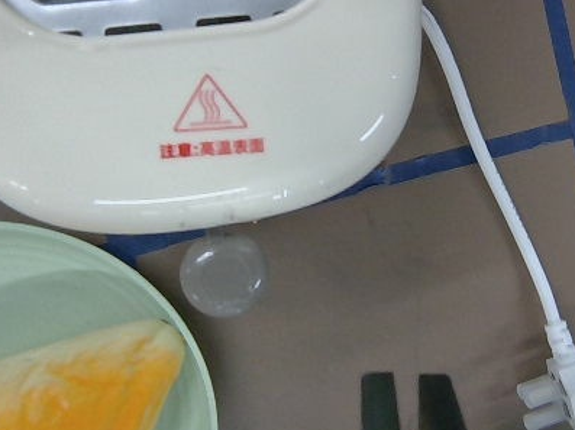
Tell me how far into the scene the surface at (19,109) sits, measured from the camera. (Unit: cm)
16.7 cm
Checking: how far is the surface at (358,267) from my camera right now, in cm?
33.7 cm
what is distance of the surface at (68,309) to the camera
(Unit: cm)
32.6 cm
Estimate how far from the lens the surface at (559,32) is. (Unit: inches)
12.7 in
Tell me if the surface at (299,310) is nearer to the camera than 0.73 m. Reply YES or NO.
YES
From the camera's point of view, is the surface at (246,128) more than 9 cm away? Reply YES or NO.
YES
